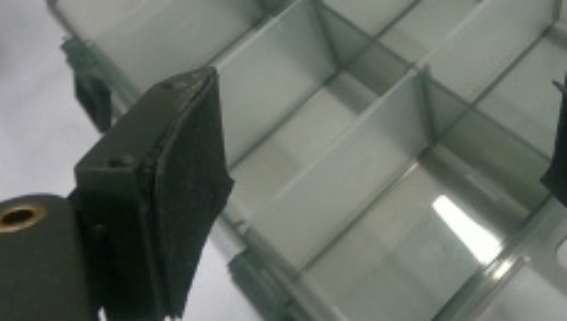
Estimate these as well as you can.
Input: Tell me the distance from the viewpoint to pixel <284, 287>. (Unit: millimeters) A rough figure will do. Number only.
Output: 129
Input: From the camera, how far is pixel <329, 179> in millimeters? A rough figure will do. Number only.
Output: 146
Input: How much greater is the camera distance to pixel <183, 62> than to pixel <388, 161> in millimeters? A rough figure will do. Number only.
Output: 55
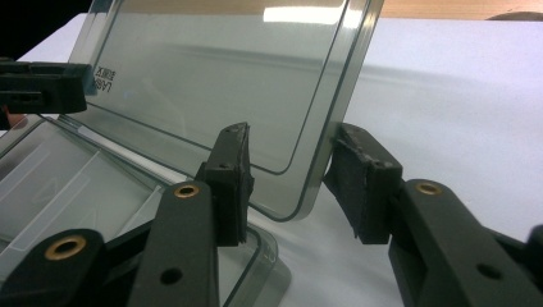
Input: Tell me the distance from the viewpoint to pixel <343, 292>. (Unit: millimeters) A rough figure will do. Number only.
Output: 103
Input: From the camera, how far is pixel <528, 23> in millimeters? A rough figure will do. Number only.
Output: 147
Input: How much greater is the camera distance to pixel <328, 210> than to pixel <268, 247> in millimeters? A rough figure will do. Number only.
Output: 45
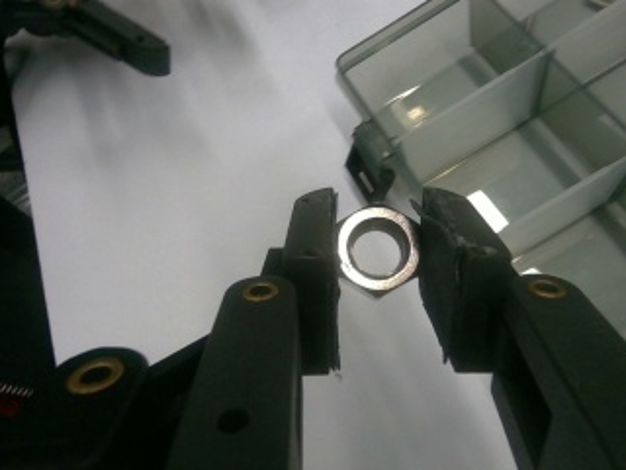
Input: Tell me the distance from the viewpoint to pixel <227, 277>. (Unit: millimeters) A rough figure will do. Number only.
Output: 207
Input: From the camera, how far is pixel <26, 337> in millimeters? A rough figure will do. Number only.
Output: 250
Input: How much greater is the camera distance to pixel <208, 81> than to pixel <304, 259> in millimeters? A rough figure will do. Number only.
Output: 179
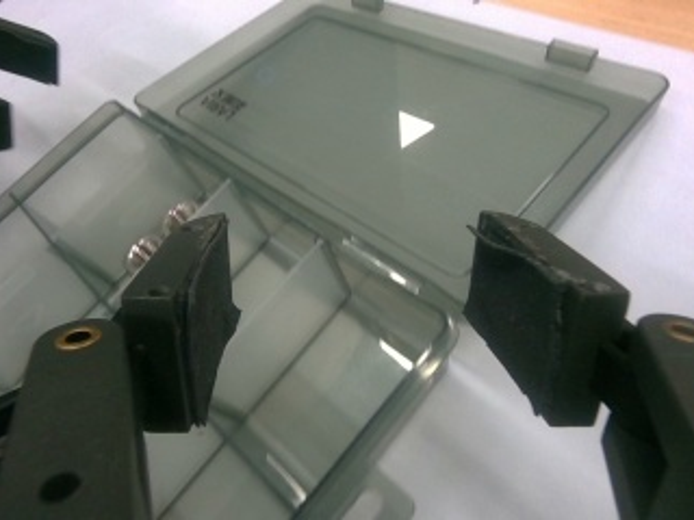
Input: Tell me the distance from the viewpoint to pixel <406, 183>. (Unit: millimeters) A rough figure will do. Number only.
Output: 209
Input: From the camera, how far is pixel <90, 211> in millimeters? A rough figure will do. Number only.
Output: 189
Input: How much greater is the camera distance to pixel <408, 152> than to pixel <504, 271> in millimeters? A rough figure will do. Number only.
Output: 129
